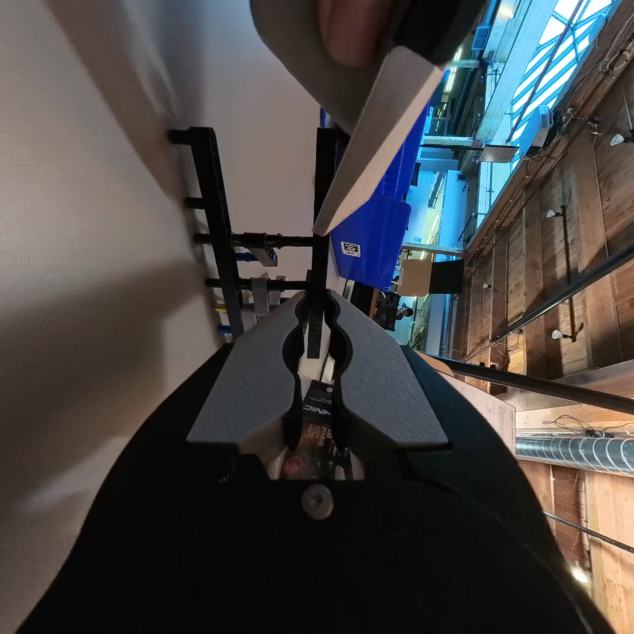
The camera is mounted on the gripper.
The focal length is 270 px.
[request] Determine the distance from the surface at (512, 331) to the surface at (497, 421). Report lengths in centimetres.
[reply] Approximately 476cm.
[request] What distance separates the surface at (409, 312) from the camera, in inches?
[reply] Somewhere near 158in.
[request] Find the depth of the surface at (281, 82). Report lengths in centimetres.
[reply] I'd say 18cm.
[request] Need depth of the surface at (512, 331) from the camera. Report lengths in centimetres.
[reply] Its depth is about 446cm.
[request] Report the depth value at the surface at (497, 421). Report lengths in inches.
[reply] Somewhere near 25in.
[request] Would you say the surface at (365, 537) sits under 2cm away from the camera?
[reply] No
